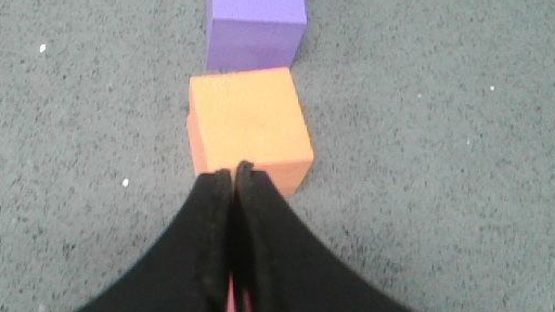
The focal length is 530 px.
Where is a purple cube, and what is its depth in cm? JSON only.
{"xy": [255, 5], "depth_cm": 33.9}
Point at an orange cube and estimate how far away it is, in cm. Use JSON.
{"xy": [248, 125], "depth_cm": 29.2}
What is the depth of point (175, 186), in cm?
33.3
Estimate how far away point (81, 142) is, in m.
0.342
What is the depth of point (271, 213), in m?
0.096
